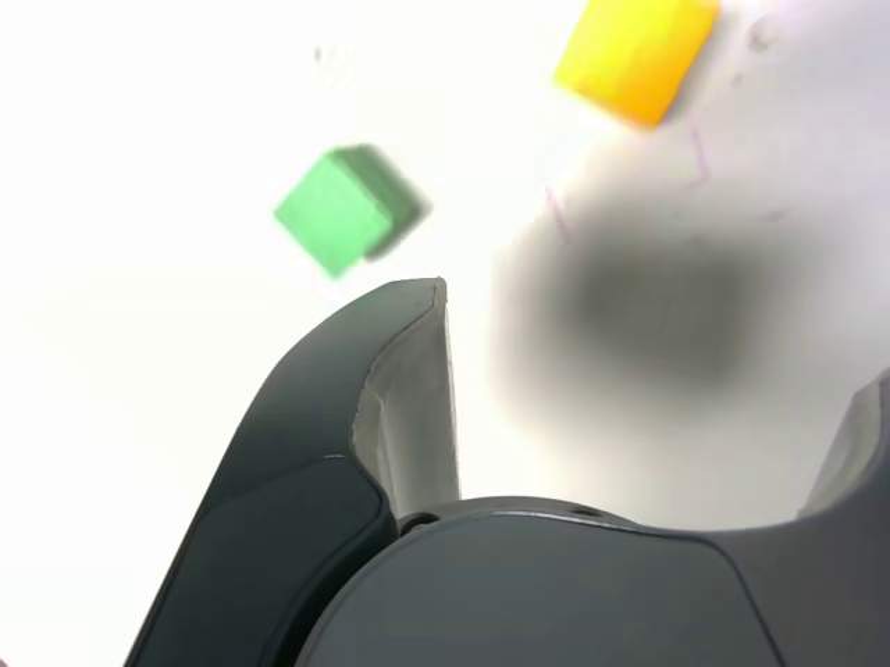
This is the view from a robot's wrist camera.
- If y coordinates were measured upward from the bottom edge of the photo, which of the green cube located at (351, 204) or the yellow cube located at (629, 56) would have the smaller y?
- The green cube
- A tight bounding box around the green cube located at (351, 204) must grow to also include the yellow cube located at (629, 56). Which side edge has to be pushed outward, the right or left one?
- Right
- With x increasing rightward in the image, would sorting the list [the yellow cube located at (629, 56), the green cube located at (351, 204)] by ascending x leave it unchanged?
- No
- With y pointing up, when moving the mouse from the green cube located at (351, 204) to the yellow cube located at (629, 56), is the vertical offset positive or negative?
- Positive
